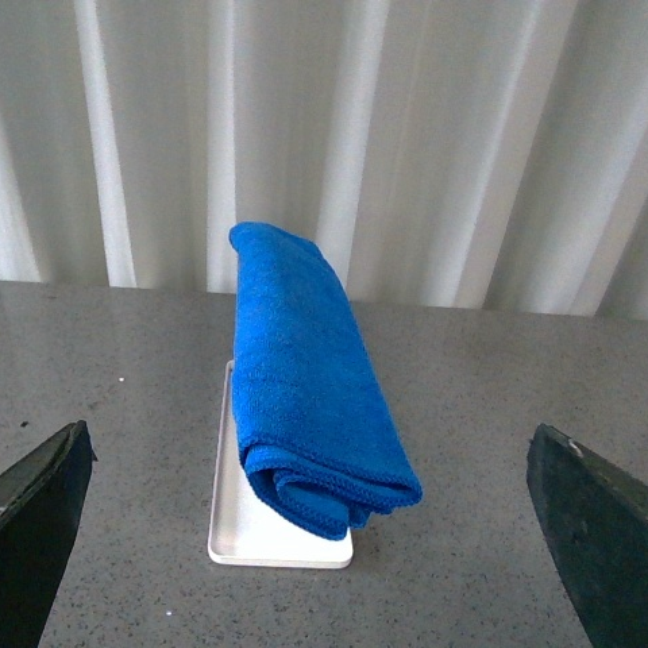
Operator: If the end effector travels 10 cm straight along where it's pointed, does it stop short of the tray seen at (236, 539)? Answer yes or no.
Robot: yes
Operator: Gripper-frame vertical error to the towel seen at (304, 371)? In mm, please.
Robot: down 130
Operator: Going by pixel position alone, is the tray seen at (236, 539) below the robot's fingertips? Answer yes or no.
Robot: yes
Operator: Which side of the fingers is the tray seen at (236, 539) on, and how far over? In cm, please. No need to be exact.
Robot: left 2
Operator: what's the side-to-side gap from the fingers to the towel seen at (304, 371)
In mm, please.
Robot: right 24
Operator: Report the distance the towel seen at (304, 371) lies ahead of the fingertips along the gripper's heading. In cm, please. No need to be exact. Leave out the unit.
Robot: 22
